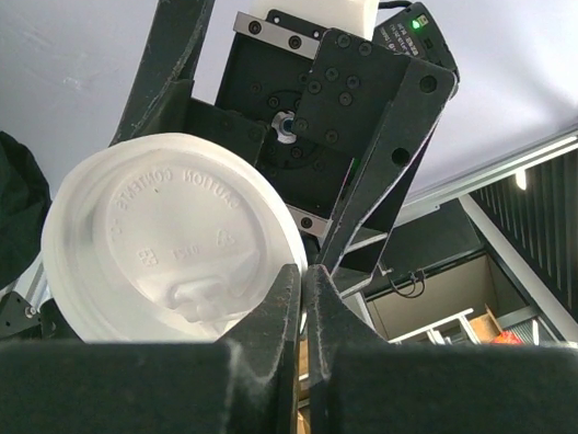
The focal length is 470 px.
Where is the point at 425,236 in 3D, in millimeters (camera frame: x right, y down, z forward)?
(308, 43, 1050)

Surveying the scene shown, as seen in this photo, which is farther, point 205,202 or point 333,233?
point 333,233

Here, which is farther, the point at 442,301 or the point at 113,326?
the point at 442,301

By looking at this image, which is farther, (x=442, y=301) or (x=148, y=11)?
(x=442, y=301)

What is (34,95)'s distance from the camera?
2.290 feet

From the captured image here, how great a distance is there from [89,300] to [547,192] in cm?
418.3

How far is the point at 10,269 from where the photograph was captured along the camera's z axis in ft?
1.92

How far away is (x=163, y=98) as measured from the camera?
192mm

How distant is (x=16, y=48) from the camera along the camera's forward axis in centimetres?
65.8

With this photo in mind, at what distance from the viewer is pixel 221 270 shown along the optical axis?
15.0 cm

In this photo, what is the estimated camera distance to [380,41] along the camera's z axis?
26.8 cm

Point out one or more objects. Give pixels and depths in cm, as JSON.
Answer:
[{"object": "white plastic lid", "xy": [163, 236], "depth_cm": 15.0}]

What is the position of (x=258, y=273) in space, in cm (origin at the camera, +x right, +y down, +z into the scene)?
(-0.9, 1.7, 14.8)

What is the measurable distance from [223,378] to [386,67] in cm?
19.0

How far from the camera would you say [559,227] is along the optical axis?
146.73 inches

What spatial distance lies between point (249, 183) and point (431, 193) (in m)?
0.80

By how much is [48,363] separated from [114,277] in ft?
0.42

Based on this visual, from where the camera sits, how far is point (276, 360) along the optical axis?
7.3 cm
